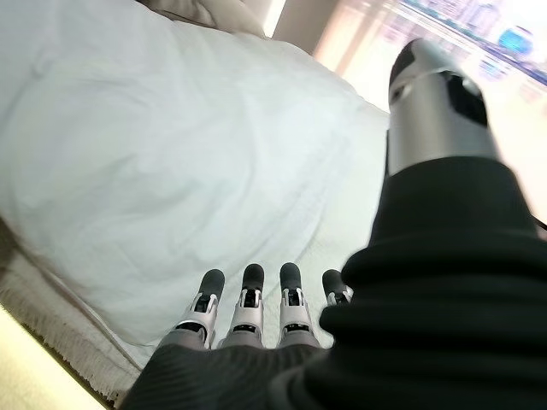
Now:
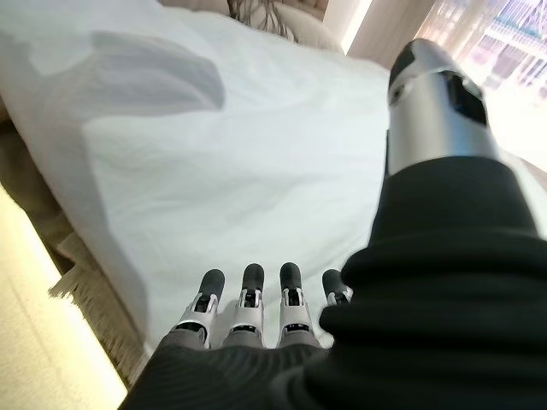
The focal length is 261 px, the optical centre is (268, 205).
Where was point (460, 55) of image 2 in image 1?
[376, 34]
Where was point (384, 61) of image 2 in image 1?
[311, 39]
